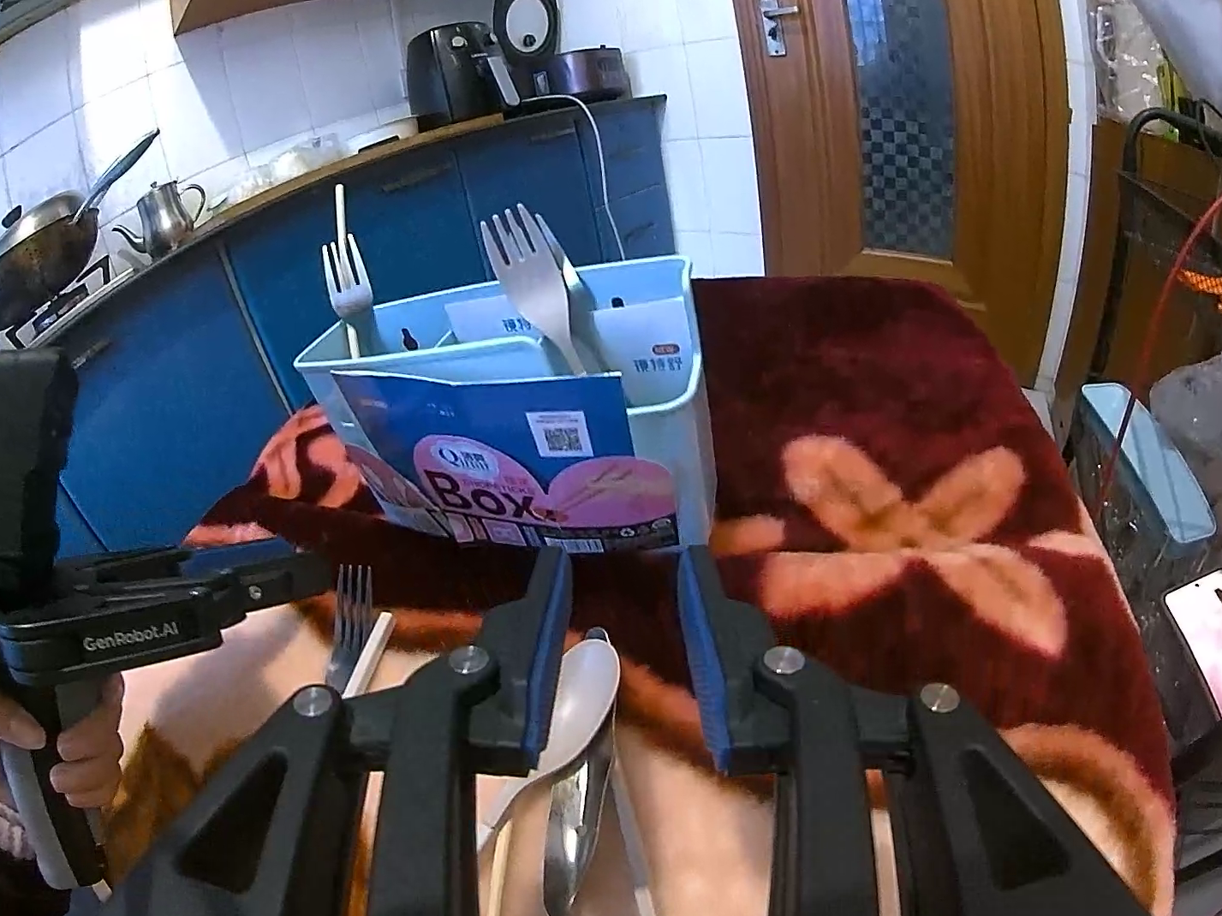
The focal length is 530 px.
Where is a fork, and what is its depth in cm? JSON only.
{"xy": [526, 268], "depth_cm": 21.9}
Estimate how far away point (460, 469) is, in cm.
20.9
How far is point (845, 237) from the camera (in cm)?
127.7
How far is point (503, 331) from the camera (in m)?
0.249
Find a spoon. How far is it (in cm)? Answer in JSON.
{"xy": [587, 678], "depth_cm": 17.1}
